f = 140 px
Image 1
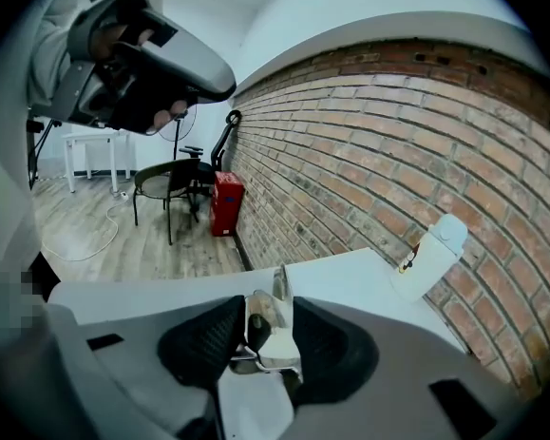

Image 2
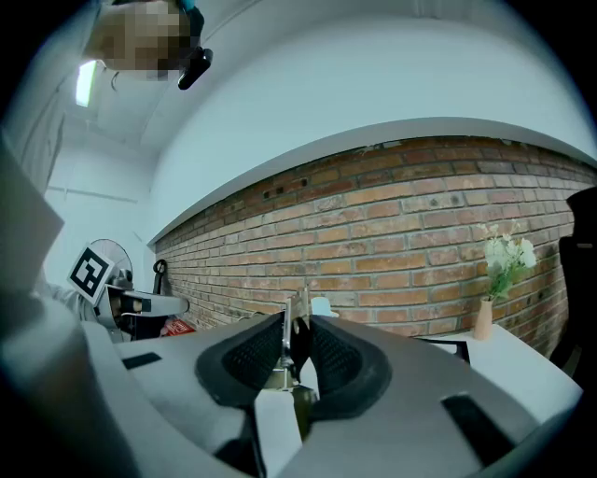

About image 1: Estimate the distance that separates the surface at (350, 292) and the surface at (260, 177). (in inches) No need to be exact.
34 inches
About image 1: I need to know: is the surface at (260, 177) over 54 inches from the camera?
no
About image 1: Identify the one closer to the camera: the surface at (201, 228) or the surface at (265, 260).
the surface at (265, 260)
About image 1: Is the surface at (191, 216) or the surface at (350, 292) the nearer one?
the surface at (350, 292)
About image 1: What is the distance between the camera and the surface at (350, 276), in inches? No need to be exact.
9 inches
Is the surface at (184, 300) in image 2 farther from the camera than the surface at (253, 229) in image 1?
no
